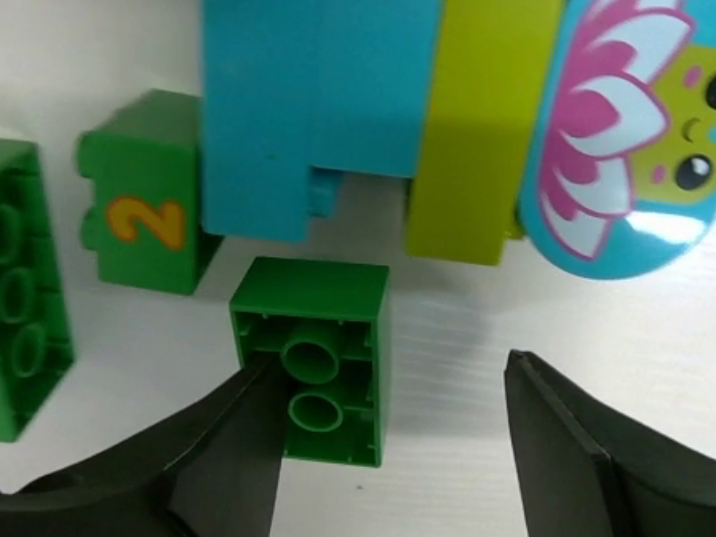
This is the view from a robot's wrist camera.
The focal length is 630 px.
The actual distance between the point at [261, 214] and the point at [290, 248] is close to 3.9 cm.
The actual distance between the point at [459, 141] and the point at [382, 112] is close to 1.4 cm.
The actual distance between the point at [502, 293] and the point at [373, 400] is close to 4.6 cm.
